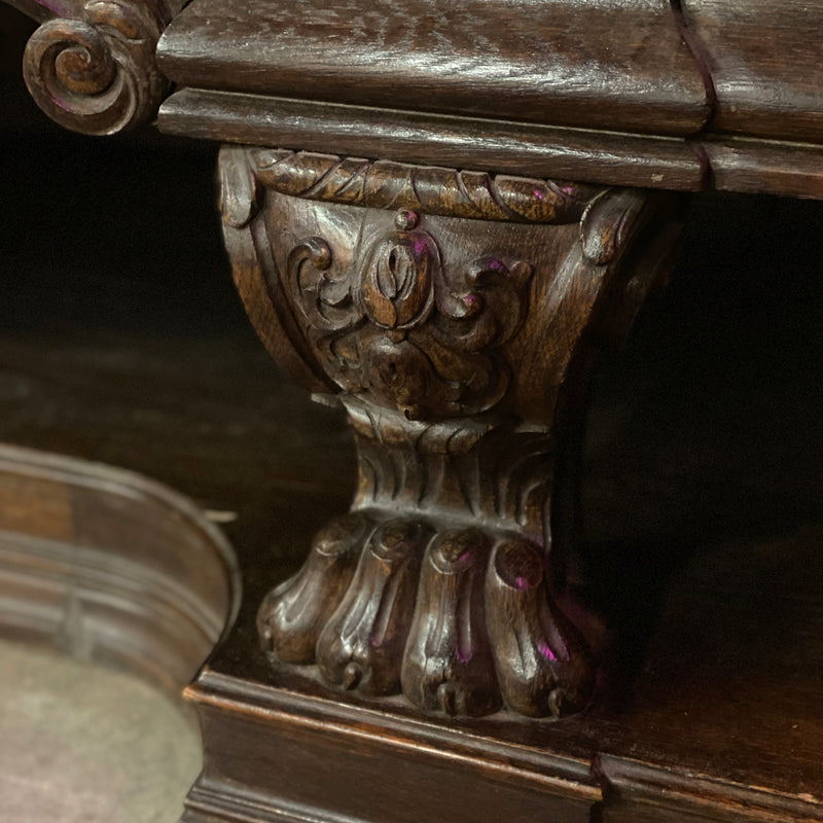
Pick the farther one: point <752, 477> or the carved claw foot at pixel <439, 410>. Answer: point <752, 477>
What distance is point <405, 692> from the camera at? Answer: 778 millimetres
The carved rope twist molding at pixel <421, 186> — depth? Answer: 679 millimetres
